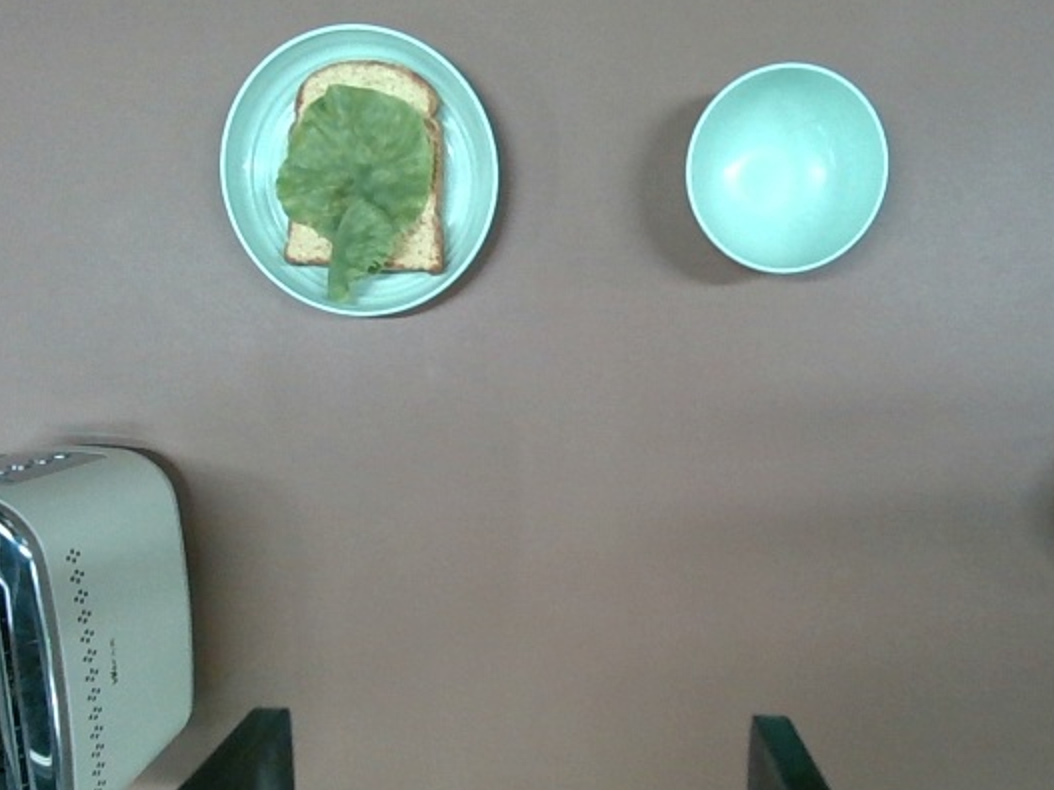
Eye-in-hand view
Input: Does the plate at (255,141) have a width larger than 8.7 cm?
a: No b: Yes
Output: b
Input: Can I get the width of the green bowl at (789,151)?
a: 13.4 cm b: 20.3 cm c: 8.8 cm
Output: a
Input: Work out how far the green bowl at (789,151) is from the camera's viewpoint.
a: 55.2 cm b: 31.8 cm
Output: a
